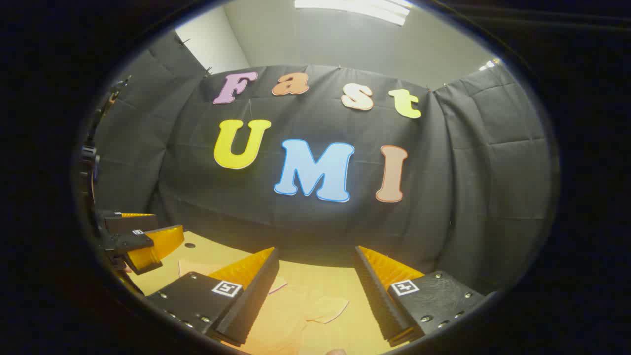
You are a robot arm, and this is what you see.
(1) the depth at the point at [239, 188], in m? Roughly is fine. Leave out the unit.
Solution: 0.70
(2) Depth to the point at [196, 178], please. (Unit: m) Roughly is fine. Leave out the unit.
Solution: 0.69
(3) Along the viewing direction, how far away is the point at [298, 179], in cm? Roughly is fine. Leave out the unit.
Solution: 72
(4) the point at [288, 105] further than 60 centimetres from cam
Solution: Yes
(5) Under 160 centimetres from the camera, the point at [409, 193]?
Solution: Yes
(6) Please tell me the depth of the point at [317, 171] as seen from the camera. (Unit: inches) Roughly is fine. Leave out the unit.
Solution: 28
